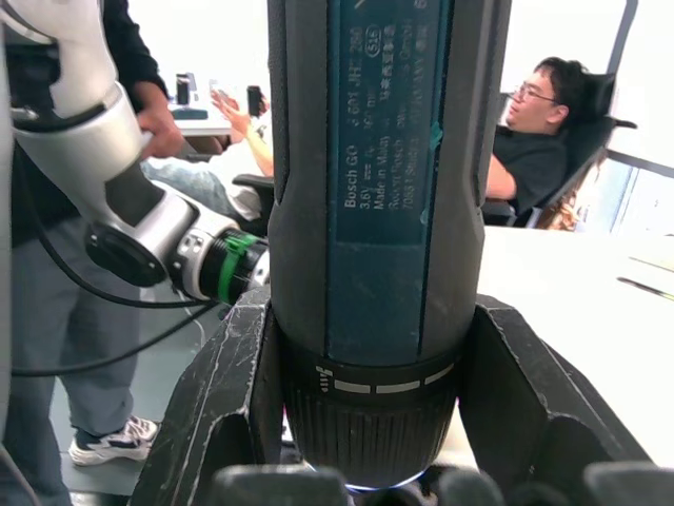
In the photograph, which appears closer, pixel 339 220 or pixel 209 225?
pixel 339 220

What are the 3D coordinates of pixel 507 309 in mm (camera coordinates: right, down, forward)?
(31, 11, 76)

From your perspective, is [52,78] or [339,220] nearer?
[339,220]

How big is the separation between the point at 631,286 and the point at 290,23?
0.57 metres

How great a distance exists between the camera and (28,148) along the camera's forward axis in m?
0.25

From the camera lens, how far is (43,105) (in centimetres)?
23.5

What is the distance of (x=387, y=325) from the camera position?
67 mm

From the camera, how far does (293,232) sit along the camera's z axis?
0.07m

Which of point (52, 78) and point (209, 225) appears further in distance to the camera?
point (209, 225)

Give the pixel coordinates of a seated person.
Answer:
(537, 136)

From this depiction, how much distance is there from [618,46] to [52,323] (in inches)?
62.51

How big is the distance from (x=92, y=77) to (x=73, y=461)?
3.675ft

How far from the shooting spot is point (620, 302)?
0.46 metres

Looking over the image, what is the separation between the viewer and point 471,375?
3.15 inches

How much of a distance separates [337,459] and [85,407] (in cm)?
106.0

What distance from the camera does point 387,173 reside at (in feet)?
0.20

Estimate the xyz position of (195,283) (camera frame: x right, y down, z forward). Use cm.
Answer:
(-9.8, 2.3, 28.3)

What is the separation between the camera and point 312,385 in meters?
0.07

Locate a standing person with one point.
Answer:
(136, 63)
